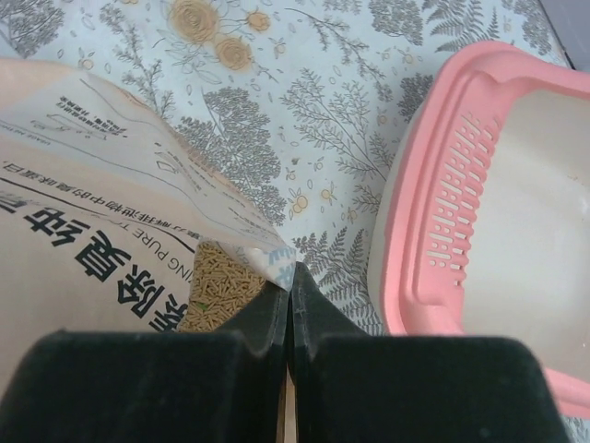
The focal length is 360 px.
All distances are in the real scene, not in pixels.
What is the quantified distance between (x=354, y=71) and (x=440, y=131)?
0.398ft

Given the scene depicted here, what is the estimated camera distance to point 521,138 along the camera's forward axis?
0.39 metres

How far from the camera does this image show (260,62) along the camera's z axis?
12.58 inches

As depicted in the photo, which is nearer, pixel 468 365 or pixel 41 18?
pixel 468 365

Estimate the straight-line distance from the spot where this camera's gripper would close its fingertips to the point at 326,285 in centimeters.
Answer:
19.2

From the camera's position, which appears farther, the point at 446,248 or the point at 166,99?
the point at 166,99

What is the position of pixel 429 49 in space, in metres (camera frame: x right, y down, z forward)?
(0.139, -0.183, 0.373)

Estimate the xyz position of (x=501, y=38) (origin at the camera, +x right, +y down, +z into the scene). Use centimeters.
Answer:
(23.2, -21.1, 40.3)

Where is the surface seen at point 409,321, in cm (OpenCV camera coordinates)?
(8.2, 6.9, 25.9)

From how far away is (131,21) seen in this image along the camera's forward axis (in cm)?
28.8

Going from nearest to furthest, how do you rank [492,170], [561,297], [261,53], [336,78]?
[261,53]
[336,78]
[492,170]
[561,297]

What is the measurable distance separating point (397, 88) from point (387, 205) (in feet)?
0.43

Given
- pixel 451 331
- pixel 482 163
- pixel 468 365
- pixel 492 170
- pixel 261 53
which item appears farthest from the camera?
pixel 492 170

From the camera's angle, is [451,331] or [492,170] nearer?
[451,331]

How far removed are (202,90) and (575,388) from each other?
36.2cm

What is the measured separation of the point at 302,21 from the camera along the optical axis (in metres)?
0.33

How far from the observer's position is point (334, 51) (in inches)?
13.42

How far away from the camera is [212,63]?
307mm

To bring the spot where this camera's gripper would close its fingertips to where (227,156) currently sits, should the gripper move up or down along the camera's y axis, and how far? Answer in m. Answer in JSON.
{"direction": "up", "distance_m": 0.078}

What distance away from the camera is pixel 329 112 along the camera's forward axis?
339 mm

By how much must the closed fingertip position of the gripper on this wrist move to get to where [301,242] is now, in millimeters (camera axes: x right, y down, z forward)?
(7, -4, 179)

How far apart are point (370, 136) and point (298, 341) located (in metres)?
0.31

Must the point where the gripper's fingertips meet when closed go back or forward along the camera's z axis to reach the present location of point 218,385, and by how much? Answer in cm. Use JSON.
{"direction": "back", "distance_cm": 11.6}

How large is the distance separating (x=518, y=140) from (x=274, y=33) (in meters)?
0.28

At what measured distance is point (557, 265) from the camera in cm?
42.2

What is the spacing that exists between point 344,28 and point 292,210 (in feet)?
0.60

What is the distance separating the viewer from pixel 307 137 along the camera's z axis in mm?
332
